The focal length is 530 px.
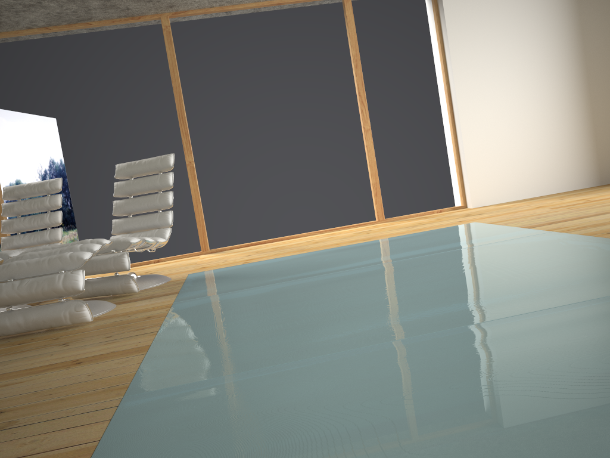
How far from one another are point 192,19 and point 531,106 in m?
3.68

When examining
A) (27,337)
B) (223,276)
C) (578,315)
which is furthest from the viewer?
(223,276)

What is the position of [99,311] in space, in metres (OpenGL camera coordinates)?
(-1.21, -0.58, -3.10)

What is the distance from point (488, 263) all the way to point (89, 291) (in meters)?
2.61

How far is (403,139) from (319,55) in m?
1.26

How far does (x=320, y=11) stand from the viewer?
18.0 ft

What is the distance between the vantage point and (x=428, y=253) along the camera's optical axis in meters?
3.35

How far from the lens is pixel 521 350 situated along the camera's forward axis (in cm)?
151

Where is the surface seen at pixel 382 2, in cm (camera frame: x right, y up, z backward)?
(82, 223, -559)

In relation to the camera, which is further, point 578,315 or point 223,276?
point 223,276

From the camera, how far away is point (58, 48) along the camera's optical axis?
5.16 meters

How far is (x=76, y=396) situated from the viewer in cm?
173

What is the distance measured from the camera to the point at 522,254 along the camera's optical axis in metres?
2.83

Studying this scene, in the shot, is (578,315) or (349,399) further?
(578,315)

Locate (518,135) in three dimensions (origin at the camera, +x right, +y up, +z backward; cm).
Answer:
(230, 84, -569)

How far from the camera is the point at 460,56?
5571 mm

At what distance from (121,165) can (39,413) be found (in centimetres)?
299

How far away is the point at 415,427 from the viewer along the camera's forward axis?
3.84 ft

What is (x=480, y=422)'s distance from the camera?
115cm

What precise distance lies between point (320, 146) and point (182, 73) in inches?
62.4

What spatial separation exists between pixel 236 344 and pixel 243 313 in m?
0.48

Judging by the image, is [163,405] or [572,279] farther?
[572,279]

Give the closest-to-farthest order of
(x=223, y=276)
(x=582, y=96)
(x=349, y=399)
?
1. (x=349, y=399)
2. (x=223, y=276)
3. (x=582, y=96)
